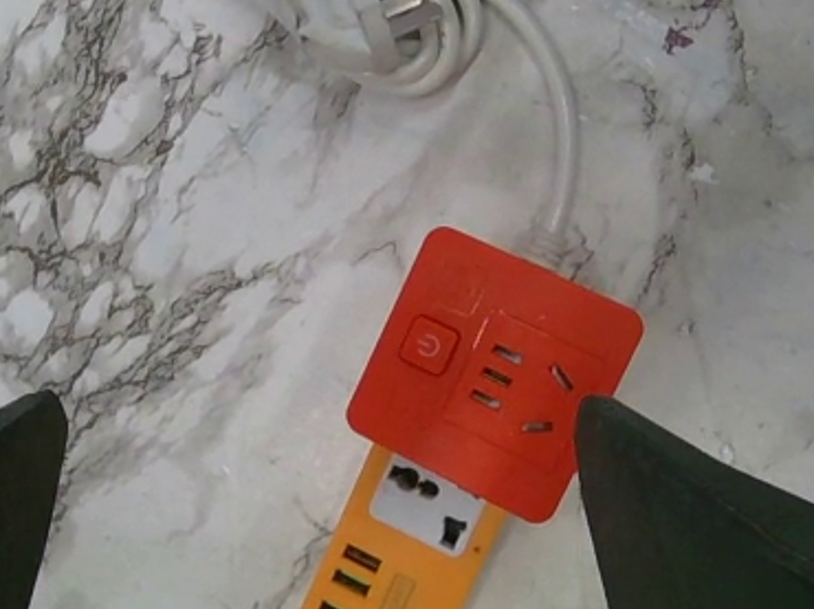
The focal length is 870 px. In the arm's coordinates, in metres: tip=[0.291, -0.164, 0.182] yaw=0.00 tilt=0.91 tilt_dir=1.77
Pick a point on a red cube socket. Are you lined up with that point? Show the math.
Red cube socket: at (493, 348)
Where the gripper would land if lowered straight down: (404, 382)
Offset right in the image ~ 0.023 m
Offset up in the image ~ 0.009 m
Image right, in the arm's axes = (cos(yaw), sin(yaw)) = (cos(0.00), sin(0.00)) = (1.000, 0.000)
Image up, in the arm's axes = (-sin(yaw), cos(yaw)) = (0.000, 1.000)
Move = offset right * image right + offset up * image up = 0.023 * (1.000, 0.000) + 0.009 * (0.000, 1.000) = (0.023, 0.009) m
Goal = tip + move = (0.291, -0.164) + (0.023, 0.009) = (0.314, -0.155) m
Distance to move = sqrt(0.023**2 + 0.009**2) = 0.025 m
Lined up (within 0.02 m)? 0.025 >= 0.02, so no
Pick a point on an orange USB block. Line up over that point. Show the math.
Orange USB block: at (410, 546)
Where the gripper would land if lowered straight down: (404, 382)
Offset right in the image ~ -0.010 m
Offset up in the image ~ -0.059 m
Image right, in the arm's axes = (cos(yaw), sin(yaw)) = (cos(0.00), sin(0.00)) = (1.000, 0.000)
Image up, in the arm's axes = (-sin(yaw), cos(yaw)) = (0.000, 1.000)
Move = offset right * image right + offset up * image up = -0.010 * (1.000, 0.000) + (-0.059) * (0.000, 1.000) = (-0.010, -0.059) m
Goal = tip + move = (0.291, -0.164) + (-0.010, -0.059) = (0.281, -0.223) m
Distance to move = sqrt((-0.010)**2 + (-0.059)**2) = 0.060 m
Lined up before moving (within 0.02 m)? 0.060 >= 0.02, so no
